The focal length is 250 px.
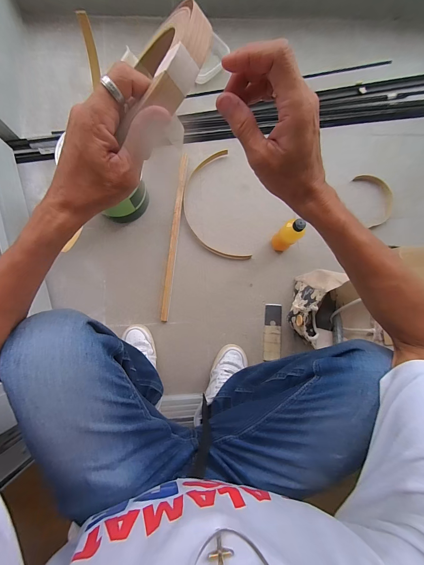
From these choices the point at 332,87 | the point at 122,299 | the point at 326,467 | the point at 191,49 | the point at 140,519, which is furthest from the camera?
the point at 332,87

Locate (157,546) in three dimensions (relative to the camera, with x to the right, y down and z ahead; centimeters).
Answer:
(-4.4, 21.5, 20.3)

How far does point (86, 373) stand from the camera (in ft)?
0.85

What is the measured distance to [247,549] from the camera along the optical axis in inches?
7.49

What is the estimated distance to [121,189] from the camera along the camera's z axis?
0.731 feet

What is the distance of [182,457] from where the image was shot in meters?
0.40

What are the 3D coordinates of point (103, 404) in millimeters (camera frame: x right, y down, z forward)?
(-124, 140, 286)

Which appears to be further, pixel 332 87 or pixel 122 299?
pixel 332 87

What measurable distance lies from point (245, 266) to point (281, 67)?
60.4 cm

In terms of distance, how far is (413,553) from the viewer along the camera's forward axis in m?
0.17

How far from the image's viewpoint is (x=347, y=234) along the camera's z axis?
25.8 cm

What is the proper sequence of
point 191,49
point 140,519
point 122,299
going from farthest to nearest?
1. point 122,299
2. point 140,519
3. point 191,49

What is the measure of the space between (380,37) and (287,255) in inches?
36.25

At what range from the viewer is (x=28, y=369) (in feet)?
0.78

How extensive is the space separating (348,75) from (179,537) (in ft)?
4.12

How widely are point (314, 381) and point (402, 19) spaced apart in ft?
4.49

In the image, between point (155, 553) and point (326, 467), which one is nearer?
point (155, 553)

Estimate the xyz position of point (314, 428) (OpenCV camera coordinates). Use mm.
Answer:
(137, 194, 332)

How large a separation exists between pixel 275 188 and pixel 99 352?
25.5 centimetres

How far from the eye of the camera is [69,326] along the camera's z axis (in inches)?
10.38

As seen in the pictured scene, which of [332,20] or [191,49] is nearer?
[191,49]

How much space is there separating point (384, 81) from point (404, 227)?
0.53m

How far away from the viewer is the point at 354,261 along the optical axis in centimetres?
28.0
